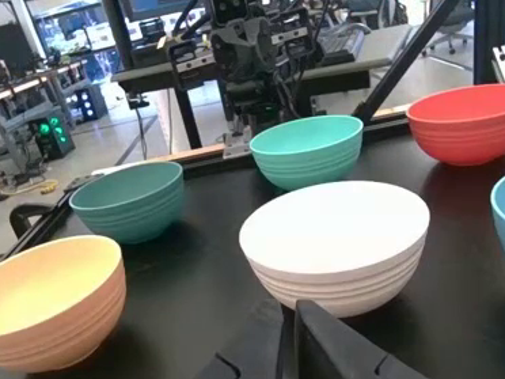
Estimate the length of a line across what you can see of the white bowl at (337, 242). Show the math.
True size ≈ 13.1 cm
Edges: (242, 249), (422, 249)
Size in the image = 422 - 242 = 180 px
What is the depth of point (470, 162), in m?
0.55
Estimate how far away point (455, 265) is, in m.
0.40
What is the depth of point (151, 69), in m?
1.25
